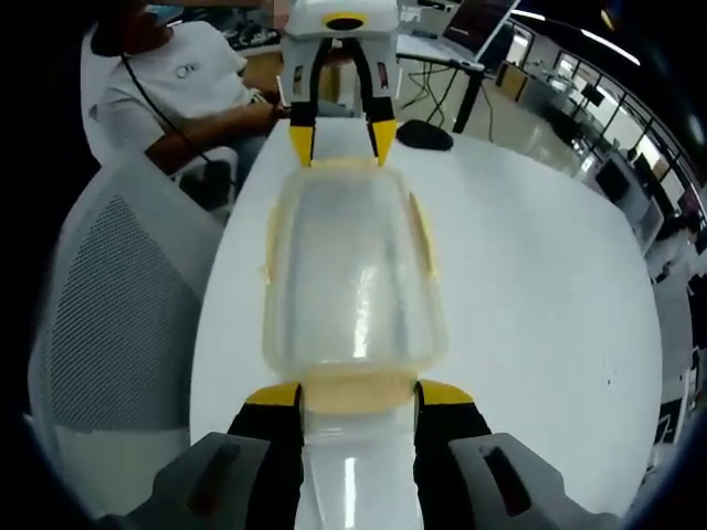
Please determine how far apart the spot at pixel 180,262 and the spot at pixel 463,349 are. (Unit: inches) Somewhere around 12.4in.
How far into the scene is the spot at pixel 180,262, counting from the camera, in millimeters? Looks like 205mm.
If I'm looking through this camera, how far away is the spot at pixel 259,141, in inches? Approximately 21.1in.
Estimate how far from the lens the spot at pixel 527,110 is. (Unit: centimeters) The depth is 265.1cm.
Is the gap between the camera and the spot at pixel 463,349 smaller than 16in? Yep
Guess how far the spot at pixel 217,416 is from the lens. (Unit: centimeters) Around 16.5cm.
